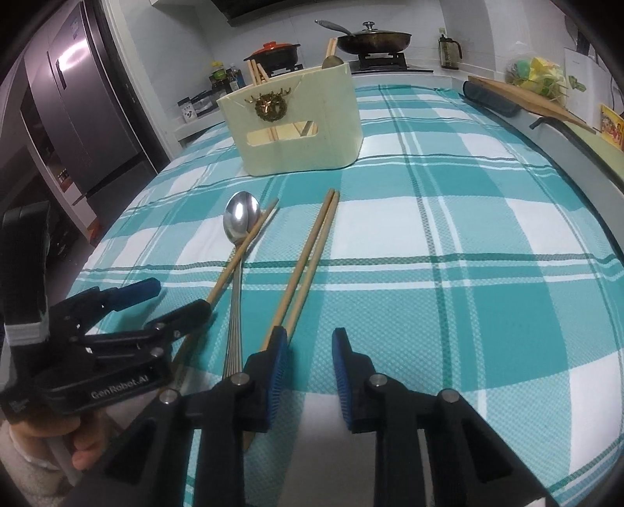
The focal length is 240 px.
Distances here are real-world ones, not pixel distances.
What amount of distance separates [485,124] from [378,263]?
415mm

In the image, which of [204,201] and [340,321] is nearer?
[340,321]

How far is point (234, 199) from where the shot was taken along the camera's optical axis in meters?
0.231

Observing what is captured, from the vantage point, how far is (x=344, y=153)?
9.96 inches

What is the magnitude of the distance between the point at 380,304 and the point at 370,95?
626 millimetres

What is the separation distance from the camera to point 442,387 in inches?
4.00

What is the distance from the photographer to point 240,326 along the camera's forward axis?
160 mm

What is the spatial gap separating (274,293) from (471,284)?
0.139 meters

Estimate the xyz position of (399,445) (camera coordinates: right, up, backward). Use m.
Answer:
(0.024, -0.047, -0.047)

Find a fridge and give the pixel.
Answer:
(78, 98)

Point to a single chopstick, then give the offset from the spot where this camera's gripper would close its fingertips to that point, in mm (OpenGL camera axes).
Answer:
(244,250), offset (-57, 54, -77)

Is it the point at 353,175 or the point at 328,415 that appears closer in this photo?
the point at 328,415

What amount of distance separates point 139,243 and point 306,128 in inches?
11.27

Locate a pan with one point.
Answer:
[374, 39]

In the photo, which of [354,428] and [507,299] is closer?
[354,428]

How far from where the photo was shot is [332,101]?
204mm

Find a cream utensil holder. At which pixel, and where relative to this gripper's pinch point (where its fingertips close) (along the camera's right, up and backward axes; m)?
(296,125), offset (-0.014, 0.205, -0.114)

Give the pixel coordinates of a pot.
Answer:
[273,55]

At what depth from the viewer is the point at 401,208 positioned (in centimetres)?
19.7

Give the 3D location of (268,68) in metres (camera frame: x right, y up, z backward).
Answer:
(-0.160, 0.824, -0.713)

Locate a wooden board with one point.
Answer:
(532,100)

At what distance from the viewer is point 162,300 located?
0.199 meters

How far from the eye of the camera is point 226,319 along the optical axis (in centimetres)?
16.7
